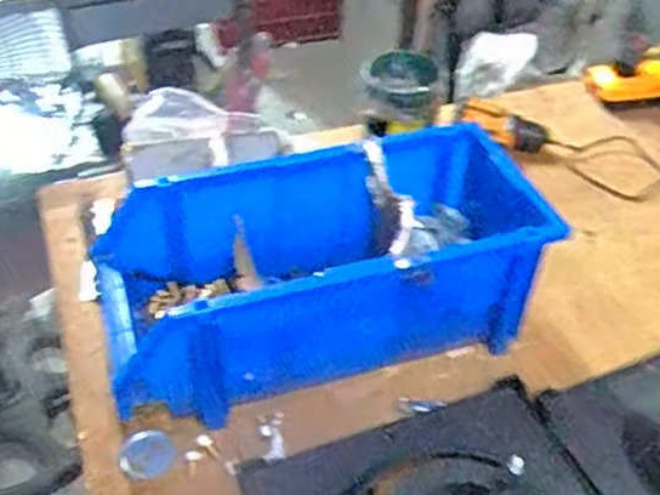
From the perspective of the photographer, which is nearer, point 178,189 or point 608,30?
point 178,189

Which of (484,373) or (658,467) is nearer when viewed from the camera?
(658,467)

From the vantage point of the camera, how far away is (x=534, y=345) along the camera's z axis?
0.84m

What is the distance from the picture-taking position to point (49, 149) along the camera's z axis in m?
2.06

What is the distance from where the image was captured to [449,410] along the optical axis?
2.428 feet

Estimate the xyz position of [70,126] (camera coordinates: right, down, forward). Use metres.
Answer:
(-0.745, -0.347, 2.094)

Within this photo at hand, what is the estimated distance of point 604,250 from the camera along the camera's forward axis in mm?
953

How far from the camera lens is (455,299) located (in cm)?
73.9

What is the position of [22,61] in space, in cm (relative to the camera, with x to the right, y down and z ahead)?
(-81.4, -49.3, 192.4)

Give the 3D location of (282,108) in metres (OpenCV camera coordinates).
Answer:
(-0.167, -0.482, 2.550)

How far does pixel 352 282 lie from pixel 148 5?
4.277 feet

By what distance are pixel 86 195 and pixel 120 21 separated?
0.96 meters

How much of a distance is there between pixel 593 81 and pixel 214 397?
0.83 meters

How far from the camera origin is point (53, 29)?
1745mm

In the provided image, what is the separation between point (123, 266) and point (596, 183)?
0.67 metres

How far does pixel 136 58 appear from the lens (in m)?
2.06

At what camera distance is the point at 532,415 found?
73.1 cm

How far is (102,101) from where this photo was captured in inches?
84.05

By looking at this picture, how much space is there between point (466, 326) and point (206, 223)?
30.0 cm

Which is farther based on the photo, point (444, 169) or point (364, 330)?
point (444, 169)

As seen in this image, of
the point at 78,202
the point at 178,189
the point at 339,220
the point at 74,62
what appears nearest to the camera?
the point at 178,189

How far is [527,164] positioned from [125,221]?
596mm

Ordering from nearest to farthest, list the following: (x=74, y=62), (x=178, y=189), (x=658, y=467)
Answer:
(x=658, y=467), (x=178, y=189), (x=74, y=62)
